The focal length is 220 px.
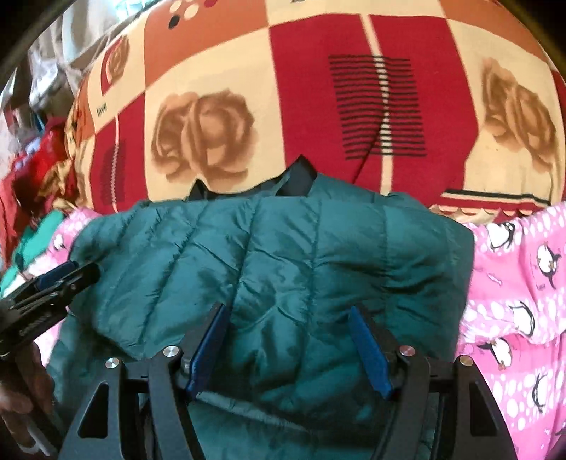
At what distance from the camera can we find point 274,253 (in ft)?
0.50

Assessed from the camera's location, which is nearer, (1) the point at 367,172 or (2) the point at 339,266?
(2) the point at 339,266

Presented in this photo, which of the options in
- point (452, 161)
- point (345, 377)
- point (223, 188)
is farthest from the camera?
point (223, 188)

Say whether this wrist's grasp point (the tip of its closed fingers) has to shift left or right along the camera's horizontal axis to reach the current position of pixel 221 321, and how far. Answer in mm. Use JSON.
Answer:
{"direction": "left", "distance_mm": 34}

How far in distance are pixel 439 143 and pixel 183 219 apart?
0.29m

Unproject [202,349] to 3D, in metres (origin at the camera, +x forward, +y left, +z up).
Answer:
(0.079, 0.034, -0.040)

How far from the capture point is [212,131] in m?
0.26

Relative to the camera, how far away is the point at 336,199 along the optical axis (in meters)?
0.21

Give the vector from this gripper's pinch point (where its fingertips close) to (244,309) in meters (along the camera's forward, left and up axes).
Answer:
(0.001, 0.026, 0.000)

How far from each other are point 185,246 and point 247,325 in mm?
84

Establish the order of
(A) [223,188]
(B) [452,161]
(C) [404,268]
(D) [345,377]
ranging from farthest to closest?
(A) [223,188] → (B) [452,161] → (C) [404,268] → (D) [345,377]

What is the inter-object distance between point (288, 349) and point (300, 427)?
56 millimetres

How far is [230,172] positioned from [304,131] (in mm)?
110

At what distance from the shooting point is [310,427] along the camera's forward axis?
0.325 feet

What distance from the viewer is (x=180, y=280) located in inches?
5.67

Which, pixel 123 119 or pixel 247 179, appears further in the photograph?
pixel 123 119

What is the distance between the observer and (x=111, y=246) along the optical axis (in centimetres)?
18.4

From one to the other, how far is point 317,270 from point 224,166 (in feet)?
0.69

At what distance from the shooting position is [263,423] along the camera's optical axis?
0.11 meters

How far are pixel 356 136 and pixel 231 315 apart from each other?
0.734ft

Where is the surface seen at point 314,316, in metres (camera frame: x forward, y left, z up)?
(0.125, -0.018, -0.039)

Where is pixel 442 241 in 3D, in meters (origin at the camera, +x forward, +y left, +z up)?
(0.134, -0.118, 0.007)

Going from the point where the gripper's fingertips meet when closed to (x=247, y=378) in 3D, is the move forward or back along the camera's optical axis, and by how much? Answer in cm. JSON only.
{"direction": "back", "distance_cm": 2.0}

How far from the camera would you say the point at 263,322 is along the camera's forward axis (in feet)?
0.41

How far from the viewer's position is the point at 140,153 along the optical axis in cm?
30.9

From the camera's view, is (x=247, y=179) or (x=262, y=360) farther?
(x=247, y=179)

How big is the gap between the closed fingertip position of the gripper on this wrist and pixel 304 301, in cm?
1.3
